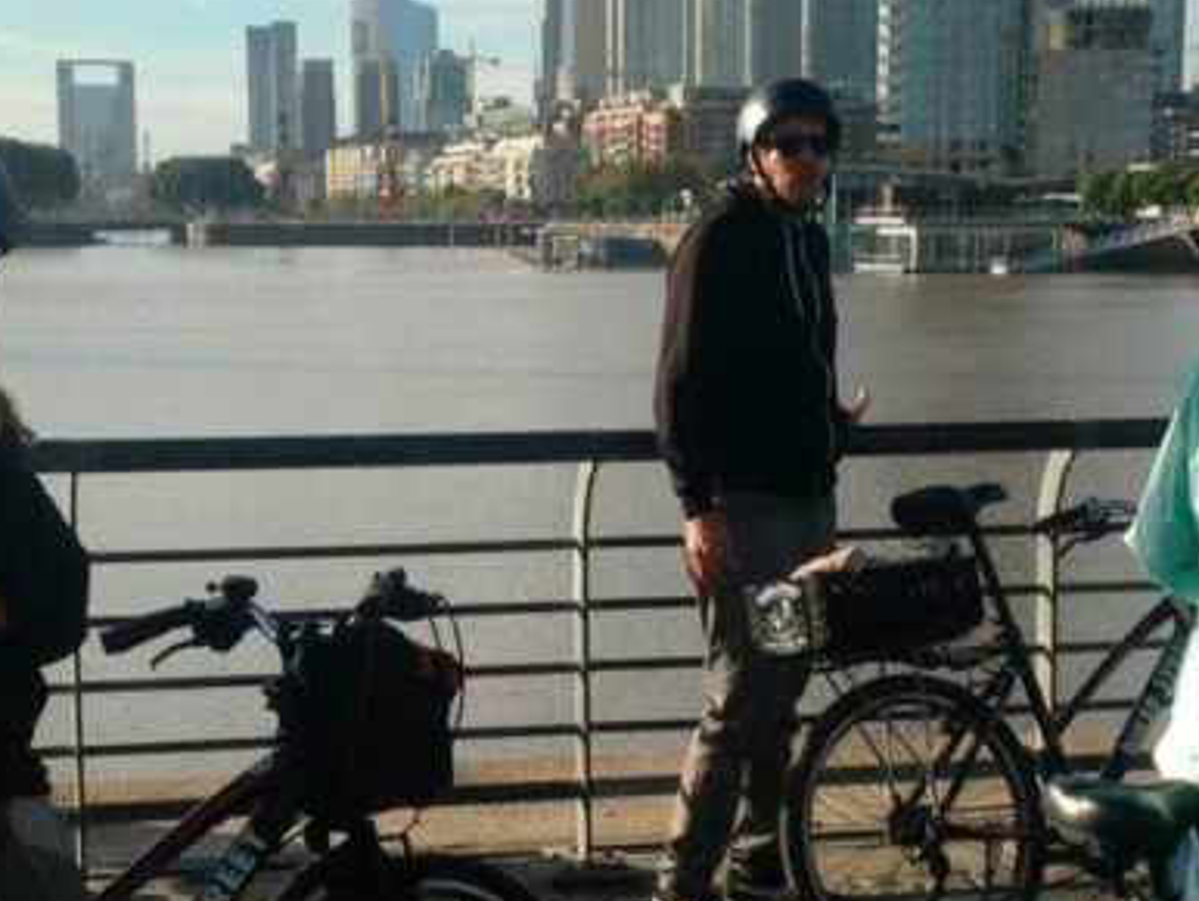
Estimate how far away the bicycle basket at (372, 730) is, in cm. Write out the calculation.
Opposite edges: (368, 621), (368, 815)
True size ≈ 27.7 cm
Apparent size = 815 − 621 = 194 px
Focal length ≈ 2630 px
Depth = focal length × true size ÷ apparent size = 2630 × 27.7 ÷ 194 = 375.5 cm
